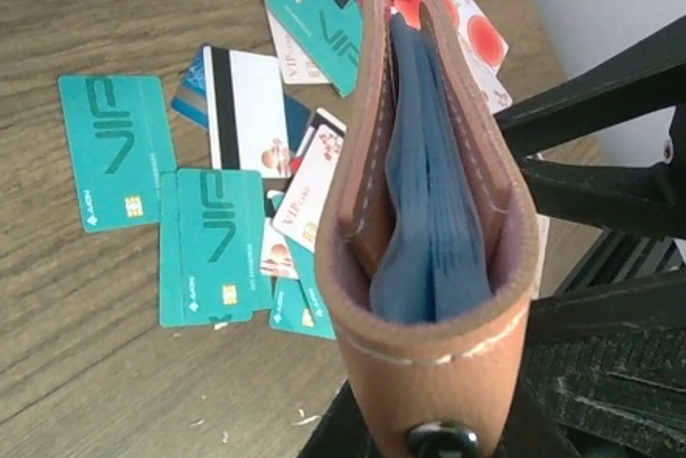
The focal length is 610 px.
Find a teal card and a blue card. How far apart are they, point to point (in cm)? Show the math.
Teal card: at (118, 132), depth ~ 33.5 cm
Blue card: at (325, 25), depth ~ 45.6 cm
Difference in the image plane ~ 12.6 cm
Depth difference = 45.6 - 33.5 = 12.1 cm
Straight-line distance = sqrt(difference in the image plane**2 + depth difference**2) = sqrt(12.6**2 + 12.1**2) = 17.5 cm
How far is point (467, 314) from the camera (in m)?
0.05
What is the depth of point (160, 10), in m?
0.37
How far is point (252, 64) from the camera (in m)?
0.41
